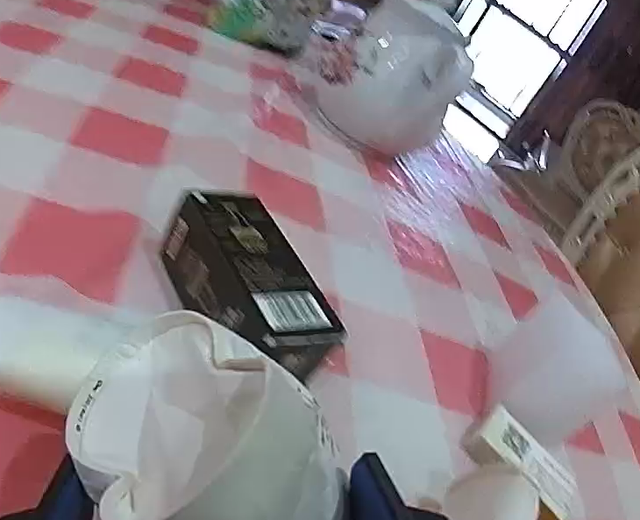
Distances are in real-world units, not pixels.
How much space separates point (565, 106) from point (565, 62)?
43.4cm

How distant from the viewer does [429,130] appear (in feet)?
1.550

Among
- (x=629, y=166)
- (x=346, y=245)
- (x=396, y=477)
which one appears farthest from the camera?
(x=629, y=166)

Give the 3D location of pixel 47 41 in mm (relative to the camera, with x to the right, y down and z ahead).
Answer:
(-209, -184, 371)

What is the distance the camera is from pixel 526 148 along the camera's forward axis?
4.939 metres

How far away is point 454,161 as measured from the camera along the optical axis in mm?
638

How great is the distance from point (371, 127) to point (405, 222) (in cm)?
9.6

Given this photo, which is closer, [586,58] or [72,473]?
[72,473]

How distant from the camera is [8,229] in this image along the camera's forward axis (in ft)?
0.688

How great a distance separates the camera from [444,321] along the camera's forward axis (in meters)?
0.338

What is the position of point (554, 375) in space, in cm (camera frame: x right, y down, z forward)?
(12.6, 5.6, 26.3)

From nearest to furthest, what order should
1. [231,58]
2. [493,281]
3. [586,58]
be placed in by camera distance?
[493,281], [231,58], [586,58]

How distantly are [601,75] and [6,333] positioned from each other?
17.704ft

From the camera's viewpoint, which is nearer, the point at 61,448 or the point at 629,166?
the point at 61,448

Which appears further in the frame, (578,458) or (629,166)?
(629,166)

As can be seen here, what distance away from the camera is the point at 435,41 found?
42.3cm

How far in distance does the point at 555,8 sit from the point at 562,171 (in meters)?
3.181

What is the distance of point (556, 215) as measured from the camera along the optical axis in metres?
2.216

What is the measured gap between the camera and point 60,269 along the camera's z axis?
0.686ft

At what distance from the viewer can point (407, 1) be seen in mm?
432

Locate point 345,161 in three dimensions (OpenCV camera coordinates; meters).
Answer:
(0.023, -0.082, 0.450)

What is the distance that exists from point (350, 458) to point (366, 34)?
36.6cm

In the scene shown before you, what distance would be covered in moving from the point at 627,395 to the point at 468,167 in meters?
0.330
